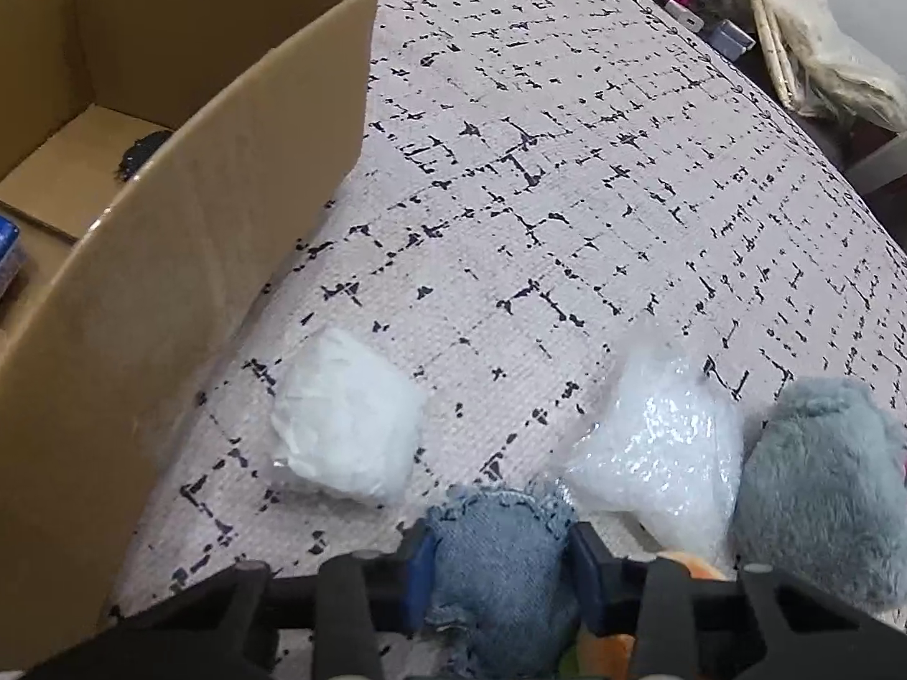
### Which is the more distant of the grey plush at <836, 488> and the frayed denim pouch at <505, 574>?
grey plush

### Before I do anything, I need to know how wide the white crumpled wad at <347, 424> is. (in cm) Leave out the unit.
4.2

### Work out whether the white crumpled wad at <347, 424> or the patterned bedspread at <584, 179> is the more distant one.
patterned bedspread

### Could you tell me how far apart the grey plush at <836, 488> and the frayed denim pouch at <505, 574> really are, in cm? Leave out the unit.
11.4

